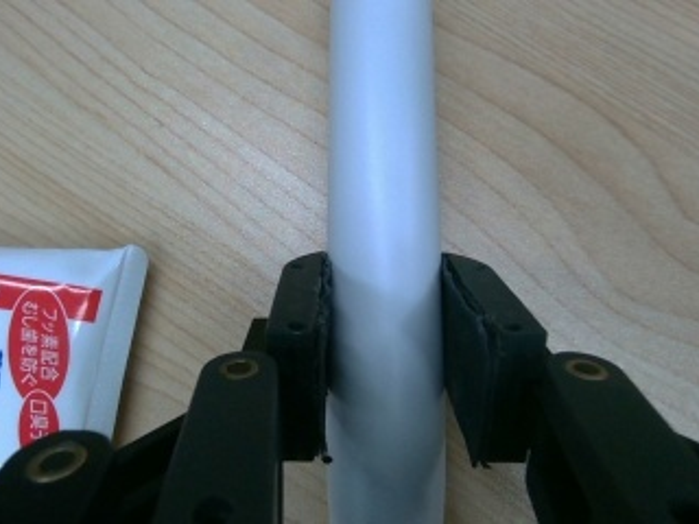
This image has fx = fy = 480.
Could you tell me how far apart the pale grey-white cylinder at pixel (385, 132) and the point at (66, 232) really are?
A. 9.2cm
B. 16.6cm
A
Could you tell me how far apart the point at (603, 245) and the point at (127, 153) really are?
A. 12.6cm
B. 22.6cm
A
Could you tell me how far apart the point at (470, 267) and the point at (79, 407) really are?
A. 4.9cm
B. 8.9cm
B
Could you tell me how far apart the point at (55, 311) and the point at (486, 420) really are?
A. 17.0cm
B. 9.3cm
B
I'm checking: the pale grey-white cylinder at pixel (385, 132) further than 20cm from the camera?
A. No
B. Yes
A
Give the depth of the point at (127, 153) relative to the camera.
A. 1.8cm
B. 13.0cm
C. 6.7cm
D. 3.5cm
B
